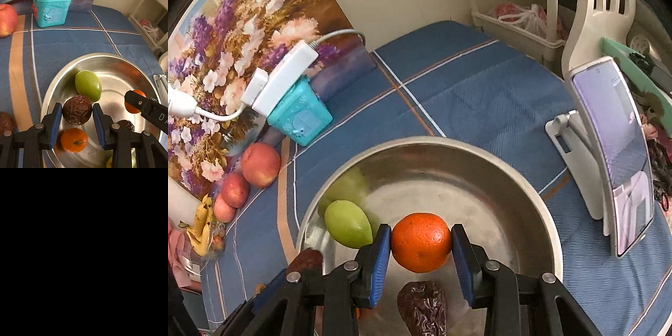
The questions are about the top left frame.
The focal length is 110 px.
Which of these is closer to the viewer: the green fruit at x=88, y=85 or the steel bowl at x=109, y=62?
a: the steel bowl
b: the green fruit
b: the green fruit
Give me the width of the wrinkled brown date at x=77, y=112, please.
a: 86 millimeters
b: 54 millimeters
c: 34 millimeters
c: 34 millimeters
